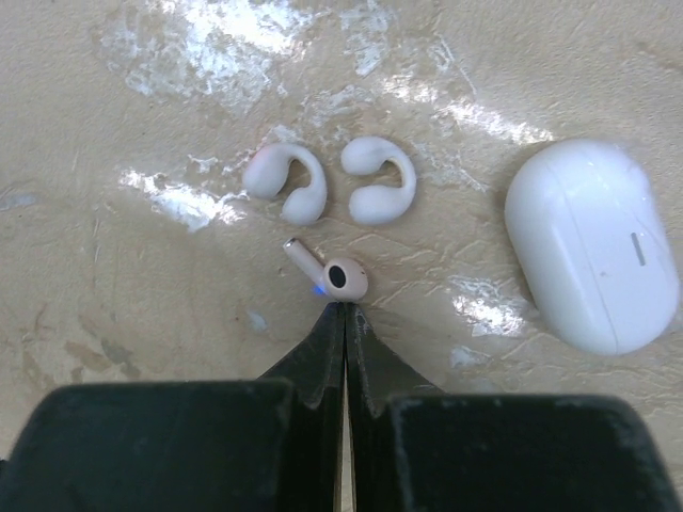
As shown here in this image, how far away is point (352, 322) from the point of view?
0.394ft

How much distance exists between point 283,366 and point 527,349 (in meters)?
0.10

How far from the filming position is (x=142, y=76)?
138mm

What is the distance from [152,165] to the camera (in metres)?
0.14

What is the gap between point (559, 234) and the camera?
0.378 feet

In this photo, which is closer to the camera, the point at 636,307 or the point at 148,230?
the point at 636,307

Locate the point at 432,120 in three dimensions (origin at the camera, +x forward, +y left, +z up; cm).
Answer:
(13.3, -2.6, 4.5)

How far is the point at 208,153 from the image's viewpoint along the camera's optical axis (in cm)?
14.2

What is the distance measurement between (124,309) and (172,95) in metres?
0.08

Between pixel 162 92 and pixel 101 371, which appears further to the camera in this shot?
pixel 101 371

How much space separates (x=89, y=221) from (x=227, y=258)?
0.05 metres

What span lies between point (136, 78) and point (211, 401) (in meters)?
0.14

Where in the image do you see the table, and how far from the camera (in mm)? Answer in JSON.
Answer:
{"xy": [128, 267], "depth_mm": 156}

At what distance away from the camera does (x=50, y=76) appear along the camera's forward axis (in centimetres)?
14.1

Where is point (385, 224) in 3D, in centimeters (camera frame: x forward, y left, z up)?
(14.3, -1.2, 1.3)

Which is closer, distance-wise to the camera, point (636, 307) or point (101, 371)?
point (636, 307)

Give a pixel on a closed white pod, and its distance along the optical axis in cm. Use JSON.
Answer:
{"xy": [592, 248], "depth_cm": 11.4}

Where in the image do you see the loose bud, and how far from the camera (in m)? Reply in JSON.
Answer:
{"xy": [339, 277], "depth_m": 0.143}

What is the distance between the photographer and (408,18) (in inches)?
4.97

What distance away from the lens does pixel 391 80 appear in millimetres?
131
